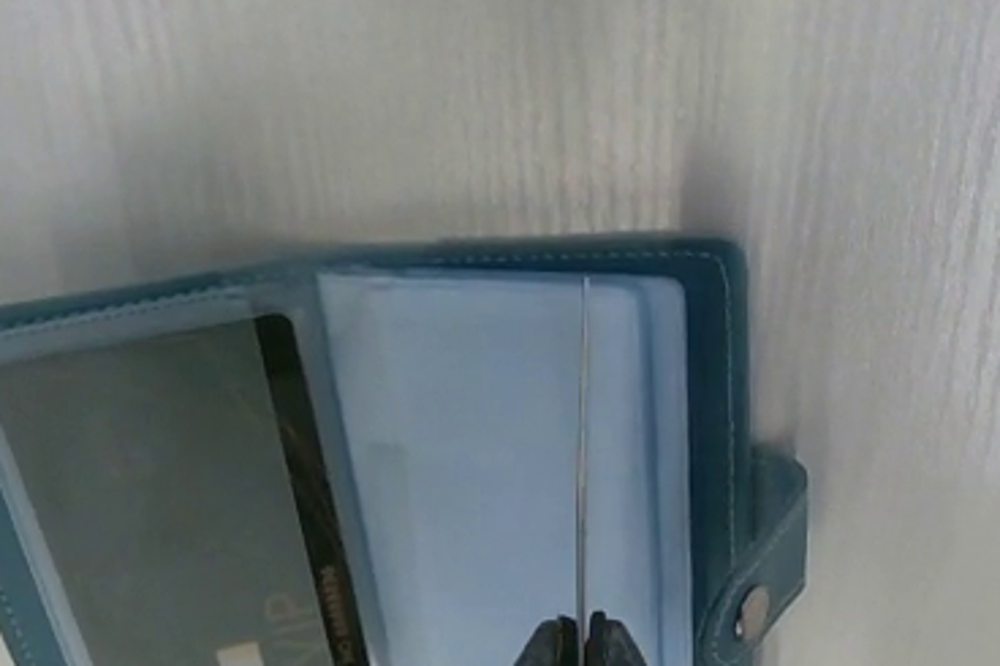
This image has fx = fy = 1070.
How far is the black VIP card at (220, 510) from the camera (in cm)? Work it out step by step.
Physical span ≈ 5.3 cm
Edge pixels: (54, 556), (326, 481)
Span in the image = sqrt((326 - 54)^2 + (556 - 481)^2) = 282 px
Depth = focal length * physical span / span in the image = 1070 * 5.3 / 282 = 20.1 cm
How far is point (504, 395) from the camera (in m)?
0.204
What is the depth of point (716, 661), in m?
0.218
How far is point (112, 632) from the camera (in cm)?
21.5
